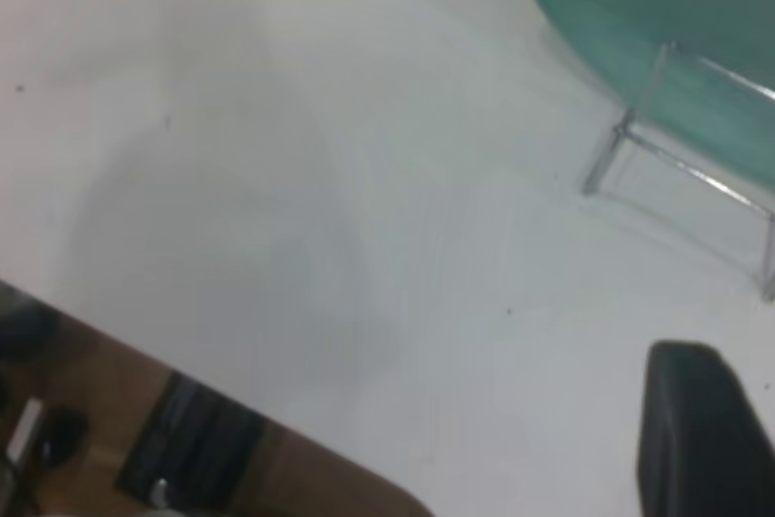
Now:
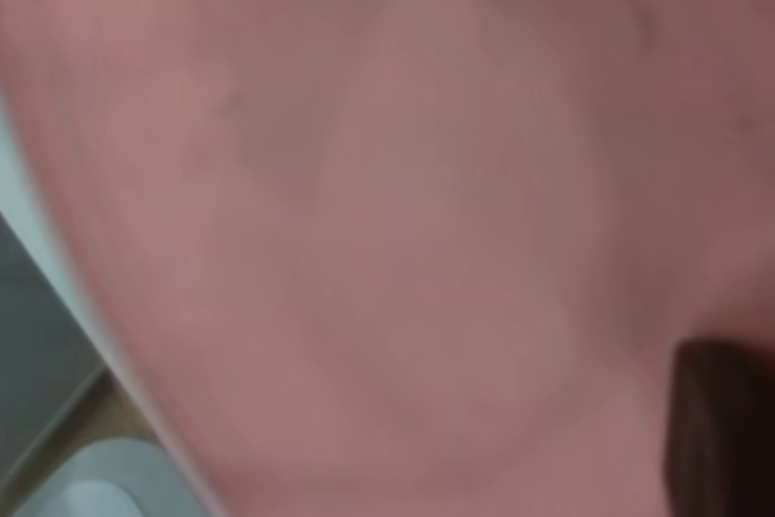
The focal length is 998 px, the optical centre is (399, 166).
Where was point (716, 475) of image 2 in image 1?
on the gripper
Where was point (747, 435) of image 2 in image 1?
on the gripper
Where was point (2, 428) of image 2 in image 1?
out of view
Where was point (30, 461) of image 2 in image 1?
out of view
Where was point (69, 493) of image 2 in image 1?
out of view
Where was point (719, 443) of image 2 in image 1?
on the gripper
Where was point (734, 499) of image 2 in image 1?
on the gripper
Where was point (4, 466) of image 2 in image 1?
out of view
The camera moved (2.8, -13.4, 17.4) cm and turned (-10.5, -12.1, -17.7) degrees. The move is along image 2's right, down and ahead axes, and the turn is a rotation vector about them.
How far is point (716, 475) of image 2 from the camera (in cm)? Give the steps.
In image 1: it moves with the camera, so can't triangulate
Estimated depth ≈ 9.2 cm
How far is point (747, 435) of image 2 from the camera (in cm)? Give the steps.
In image 1: it moves with the camera, so can't triangulate
Estimated depth ≈ 9.8 cm
